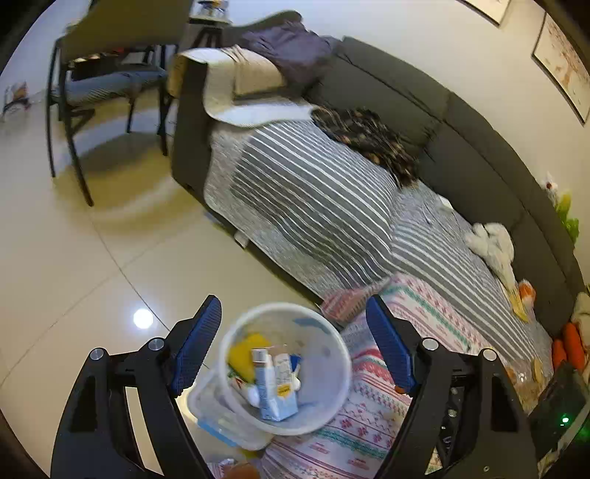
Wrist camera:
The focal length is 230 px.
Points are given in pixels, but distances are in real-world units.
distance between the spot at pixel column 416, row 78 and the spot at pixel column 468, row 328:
973 mm.
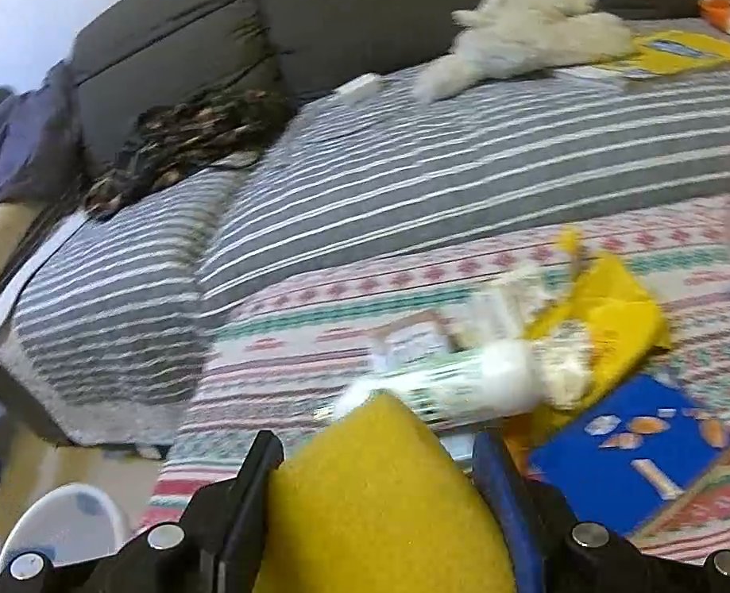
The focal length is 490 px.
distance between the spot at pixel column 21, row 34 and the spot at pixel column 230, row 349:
1456 mm.
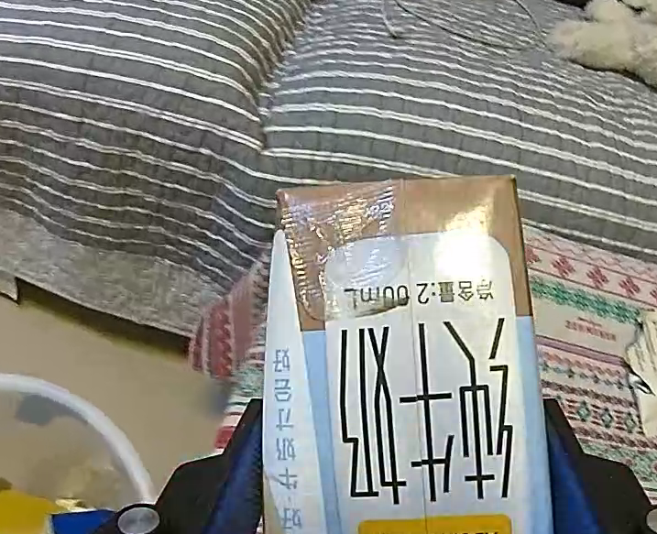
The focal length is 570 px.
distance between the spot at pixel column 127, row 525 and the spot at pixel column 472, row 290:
73 mm.
